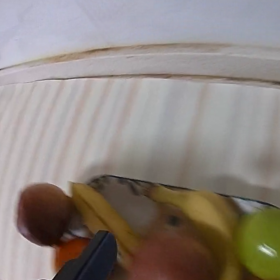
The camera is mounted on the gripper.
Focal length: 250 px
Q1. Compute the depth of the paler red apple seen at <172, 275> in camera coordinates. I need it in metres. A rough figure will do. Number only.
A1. 0.15

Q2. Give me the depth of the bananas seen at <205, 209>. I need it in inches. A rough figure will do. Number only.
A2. 7

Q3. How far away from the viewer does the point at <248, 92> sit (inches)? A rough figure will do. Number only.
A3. 10

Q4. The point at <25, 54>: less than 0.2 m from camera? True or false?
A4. false

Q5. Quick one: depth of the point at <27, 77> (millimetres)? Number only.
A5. 434

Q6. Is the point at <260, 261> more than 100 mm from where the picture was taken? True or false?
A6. true

